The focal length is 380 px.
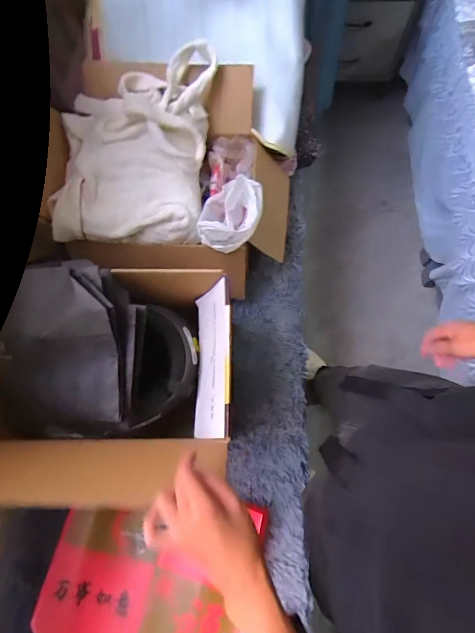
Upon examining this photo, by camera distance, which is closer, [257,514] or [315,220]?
[257,514]

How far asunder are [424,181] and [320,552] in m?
1.381

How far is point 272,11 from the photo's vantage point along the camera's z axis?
0.832 m

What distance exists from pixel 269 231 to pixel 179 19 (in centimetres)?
54.3

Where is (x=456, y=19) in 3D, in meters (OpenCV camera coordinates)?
(0.763, -1.038, 1.327)

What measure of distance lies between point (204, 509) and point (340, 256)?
1.329 m

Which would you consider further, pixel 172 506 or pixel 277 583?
pixel 277 583

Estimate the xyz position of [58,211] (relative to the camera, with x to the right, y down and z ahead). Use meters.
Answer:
(-0.342, -0.202, 0.728)

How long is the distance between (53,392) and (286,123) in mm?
755

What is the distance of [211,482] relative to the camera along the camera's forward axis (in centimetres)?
41.4

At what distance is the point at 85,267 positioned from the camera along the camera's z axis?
23.27 inches

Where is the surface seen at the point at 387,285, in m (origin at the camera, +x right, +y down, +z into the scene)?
(0.615, -0.127, 1.560)

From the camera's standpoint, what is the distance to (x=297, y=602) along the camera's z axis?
0.718 meters

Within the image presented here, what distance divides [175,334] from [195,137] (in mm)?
424

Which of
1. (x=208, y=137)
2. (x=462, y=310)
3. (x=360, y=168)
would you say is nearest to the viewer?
(x=208, y=137)

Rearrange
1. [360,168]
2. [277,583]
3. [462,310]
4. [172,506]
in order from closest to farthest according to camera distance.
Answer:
[172,506] → [277,583] → [462,310] → [360,168]

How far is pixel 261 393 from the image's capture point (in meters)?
0.833

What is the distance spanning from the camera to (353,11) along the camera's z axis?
145.2cm

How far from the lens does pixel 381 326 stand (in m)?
1.515

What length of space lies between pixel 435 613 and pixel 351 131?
1.735 metres

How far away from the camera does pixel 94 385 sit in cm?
57.2

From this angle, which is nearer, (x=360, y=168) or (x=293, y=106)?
(x=293, y=106)

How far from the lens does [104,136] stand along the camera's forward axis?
0.770 meters
